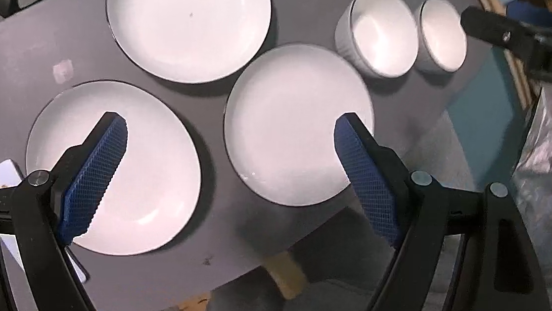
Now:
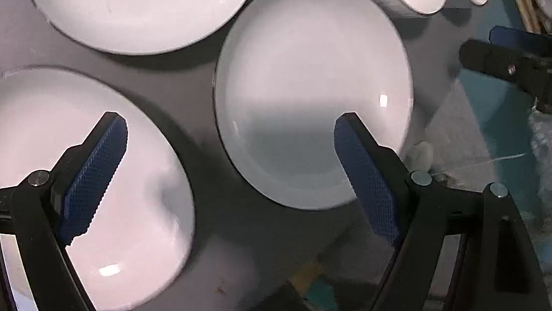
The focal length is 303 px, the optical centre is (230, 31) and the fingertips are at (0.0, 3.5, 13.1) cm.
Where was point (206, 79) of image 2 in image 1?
[221, 107]
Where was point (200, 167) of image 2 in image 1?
[210, 167]
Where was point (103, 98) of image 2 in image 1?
[155, 109]
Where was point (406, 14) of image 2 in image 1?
[374, 76]
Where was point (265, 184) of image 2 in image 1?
[257, 185]
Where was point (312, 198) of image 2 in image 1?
[290, 200]
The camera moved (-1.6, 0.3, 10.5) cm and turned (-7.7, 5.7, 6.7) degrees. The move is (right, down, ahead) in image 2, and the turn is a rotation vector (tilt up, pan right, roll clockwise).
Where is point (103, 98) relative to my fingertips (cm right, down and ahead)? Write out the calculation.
In image 1: (155, 109)
Lens distortion: too large to triangulate
Estimated depth ≈ 18.2 cm
Right of the camera ≈ -8.3 cm
Down from the camera ≈ 4.4 cm
From the fingertips = (right, down, depth) - fingertips = (-8.3, 4.4, 18.2) - (0.0, 3.5, 13.1) = (-8.3, 0.9, 5.1) cm
Would closing now pinch that exact spot? no
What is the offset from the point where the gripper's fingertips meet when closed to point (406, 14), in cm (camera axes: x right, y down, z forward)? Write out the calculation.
In image 1: (374, 76)
Lens distortion: too large to triangulate
Estimated depth ≈ 23.3 cm
Right of the camera ≈ 15.5 cm
Down from the camera ≈ -1.5 cm
From the fingertips = (right, down, depth) - fingertips = (15.5, -1.5, 23.3) - (0.0, 3.5, 13.1) = (15.5, -5.0, 10.2) cm
Would closing now pinch that exact spot? no
